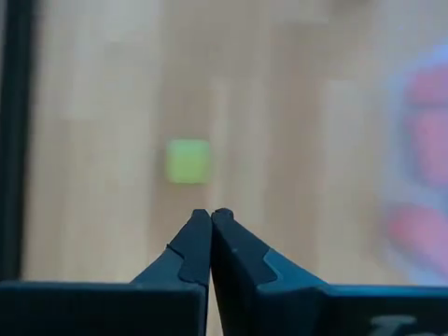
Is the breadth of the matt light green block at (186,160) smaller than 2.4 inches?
Yes.

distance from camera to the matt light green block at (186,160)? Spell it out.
Ten inches.

